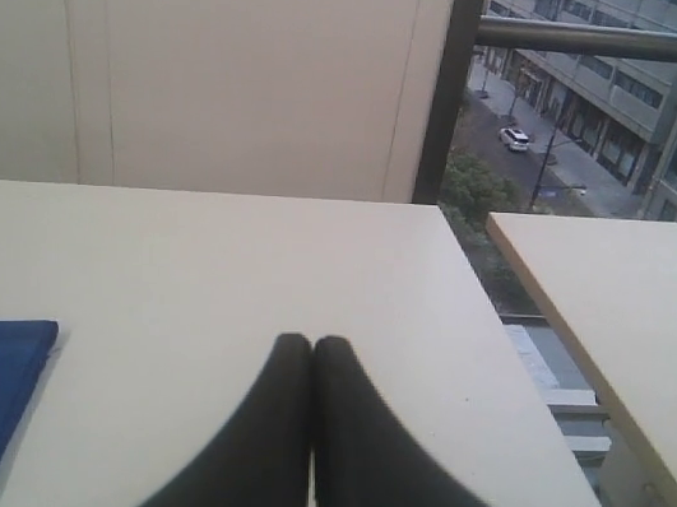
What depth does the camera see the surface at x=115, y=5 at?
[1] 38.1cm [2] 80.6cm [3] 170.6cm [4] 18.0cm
2
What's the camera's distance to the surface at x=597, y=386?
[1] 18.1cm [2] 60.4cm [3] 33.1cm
2
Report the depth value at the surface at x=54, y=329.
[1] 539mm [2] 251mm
1
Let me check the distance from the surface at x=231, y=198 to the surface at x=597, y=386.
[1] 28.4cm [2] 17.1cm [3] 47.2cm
3
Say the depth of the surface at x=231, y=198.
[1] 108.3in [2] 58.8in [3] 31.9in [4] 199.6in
3
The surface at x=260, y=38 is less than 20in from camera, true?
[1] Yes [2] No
2
